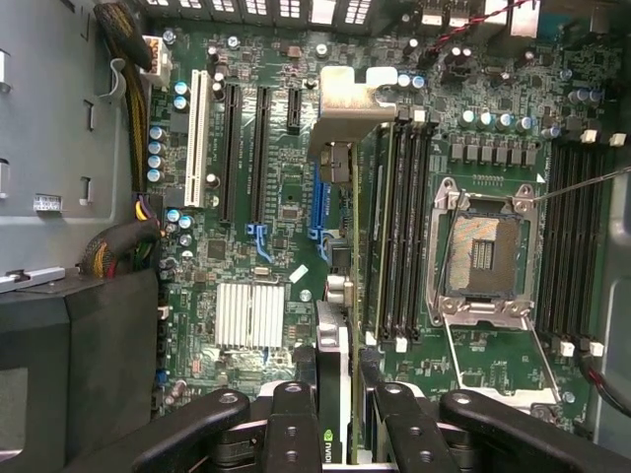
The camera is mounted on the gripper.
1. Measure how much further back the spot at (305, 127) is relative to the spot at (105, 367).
About 3.4 in
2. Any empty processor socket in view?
Yes
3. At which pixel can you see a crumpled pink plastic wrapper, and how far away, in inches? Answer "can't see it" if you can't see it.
can't see it
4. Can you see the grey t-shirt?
No
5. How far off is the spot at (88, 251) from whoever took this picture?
About 7.6 in
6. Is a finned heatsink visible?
Yes
